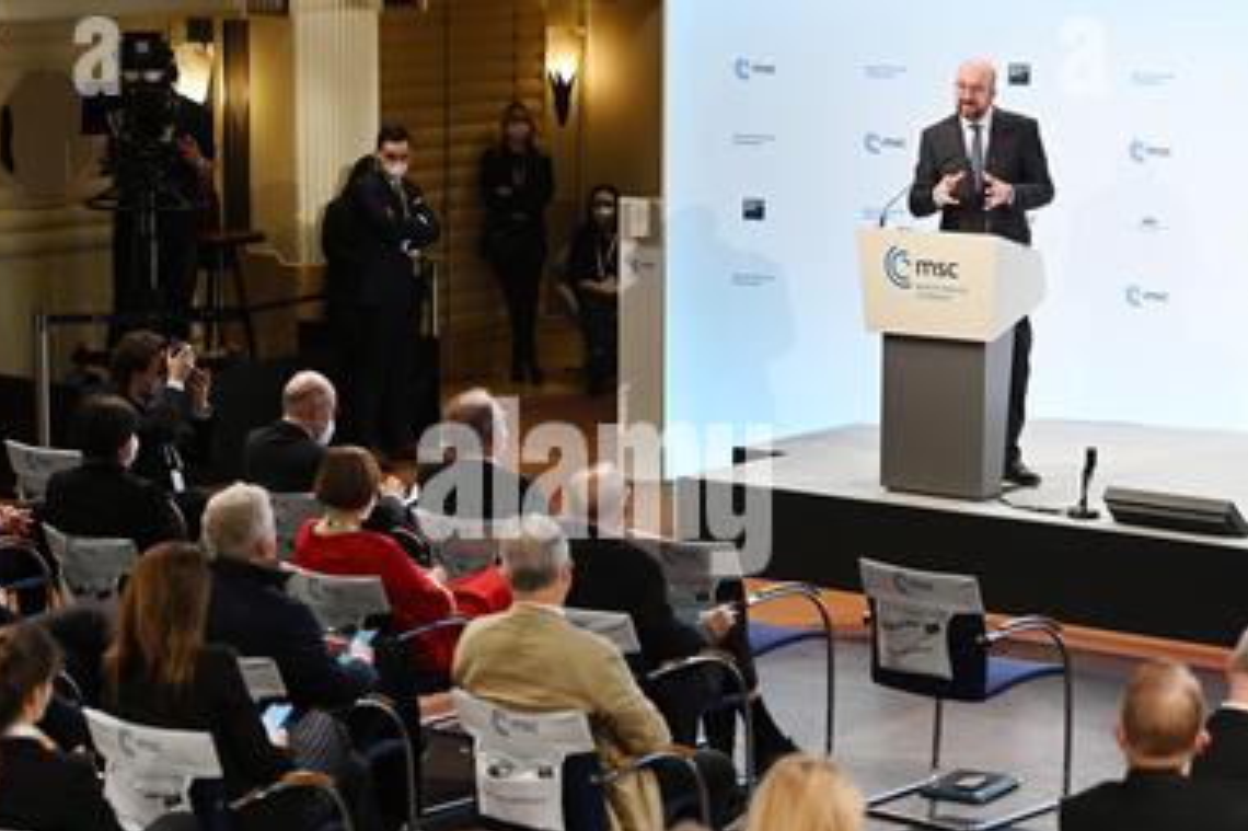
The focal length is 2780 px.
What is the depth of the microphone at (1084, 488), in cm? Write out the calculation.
Edge pixels: (1087, 446), (1086, 520)
True span across the line of sight ~ 29.7 cm
Span in pixels = sqrt((1087 - 1086)**2 + (520 - 446)**2) = 74 px
Depth = focal length * true span / span in pixels = 2780 * 29.7 / 74 = 1115.8 cm
